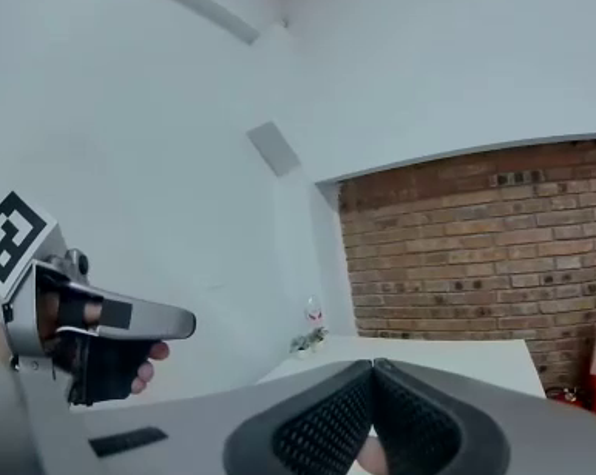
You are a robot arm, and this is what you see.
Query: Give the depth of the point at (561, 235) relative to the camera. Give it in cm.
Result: 51 centimetres.
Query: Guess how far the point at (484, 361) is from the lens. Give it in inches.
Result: 19 inches.
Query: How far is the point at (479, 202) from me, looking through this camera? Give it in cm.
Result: 71 centimetres.
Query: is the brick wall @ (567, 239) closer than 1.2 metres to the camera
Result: Yep.
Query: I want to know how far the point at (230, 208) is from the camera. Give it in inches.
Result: 34 inches.
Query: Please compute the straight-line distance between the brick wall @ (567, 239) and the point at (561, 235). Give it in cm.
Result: 3 centimetres.
